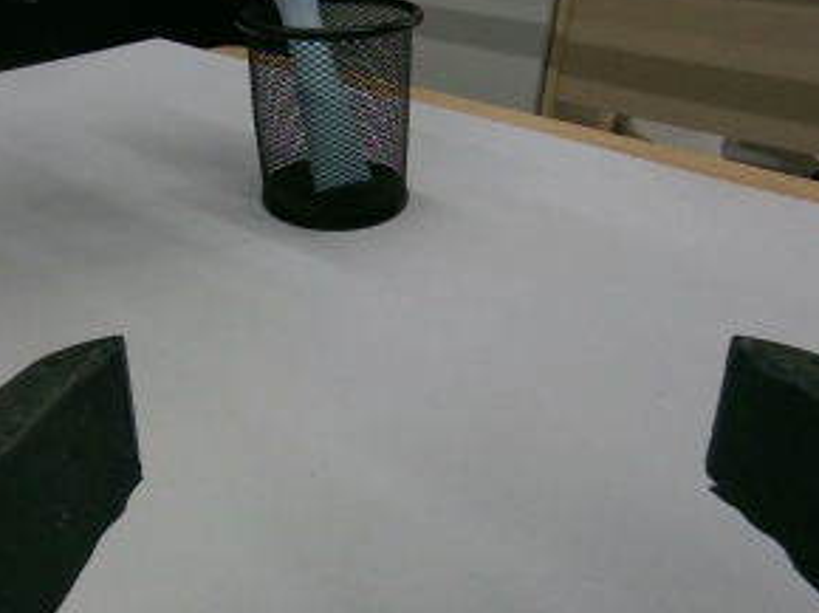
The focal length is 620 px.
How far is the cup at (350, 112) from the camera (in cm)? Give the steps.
Physical size ≈ 7.8 cm
Edge pixels: (252, 106), (407, 116)
Size in the image = √((407 - 252)² + (116 - 106)²) = 155 px
Depth = focal length · physical size / size in the image = 620 · 7.8 / 155 = 31.2 cm
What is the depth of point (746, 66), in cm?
121.1
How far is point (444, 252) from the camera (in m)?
0.305
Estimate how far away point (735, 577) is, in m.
0.167
